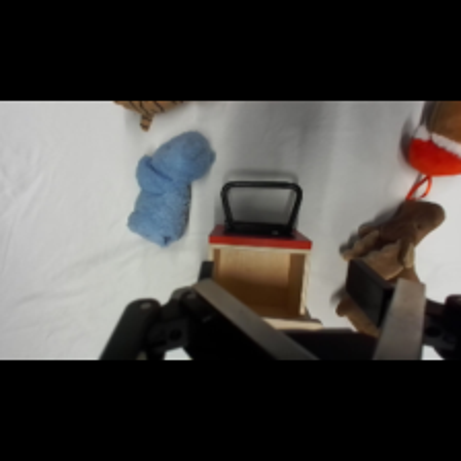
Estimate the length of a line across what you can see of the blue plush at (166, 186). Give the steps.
Actual span ≈ 13.5 cm
Edge pixels: (145, 237), (189, 132)
Apparent span = sqrt((189 - 145)^2 + (237 - 132)^2) = 114 px
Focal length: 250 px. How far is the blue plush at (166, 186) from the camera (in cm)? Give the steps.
Depth = focal length * actual span / apparent span = 250 * 13.5 / 114 = 29.6 cm
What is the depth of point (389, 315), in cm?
8.6
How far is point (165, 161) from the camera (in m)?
0.293
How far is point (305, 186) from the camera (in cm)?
35.0
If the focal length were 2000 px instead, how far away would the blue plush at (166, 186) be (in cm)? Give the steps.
Depth = focal length * actual span / apparent span = 2000 * 13.5 / 114 = 236.8 cm
